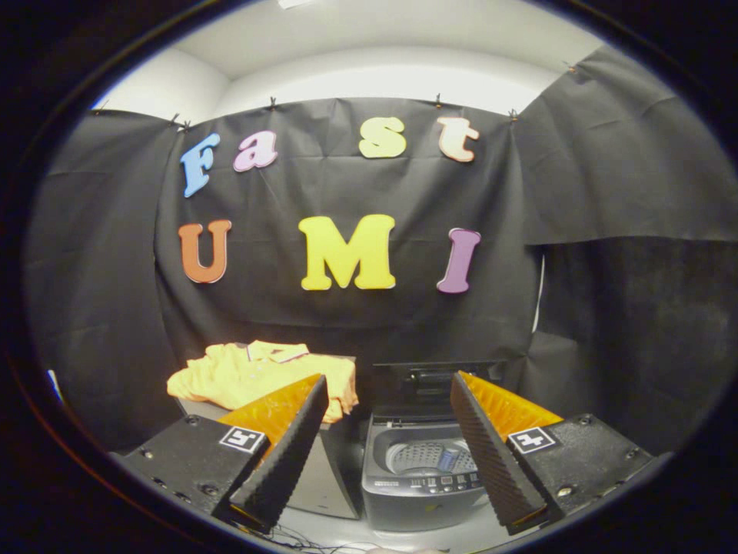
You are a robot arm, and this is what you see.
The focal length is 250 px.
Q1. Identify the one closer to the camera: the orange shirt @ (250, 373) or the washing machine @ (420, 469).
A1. That's the orange shirt.

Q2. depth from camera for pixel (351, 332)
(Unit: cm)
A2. It's 105.0 cm away.

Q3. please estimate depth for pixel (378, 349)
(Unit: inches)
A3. Around 41.6 in.

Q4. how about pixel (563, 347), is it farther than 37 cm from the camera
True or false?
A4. True.

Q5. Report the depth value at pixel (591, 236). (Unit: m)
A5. I'd estimate 0.523 m.

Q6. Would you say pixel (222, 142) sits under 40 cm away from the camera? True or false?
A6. False.

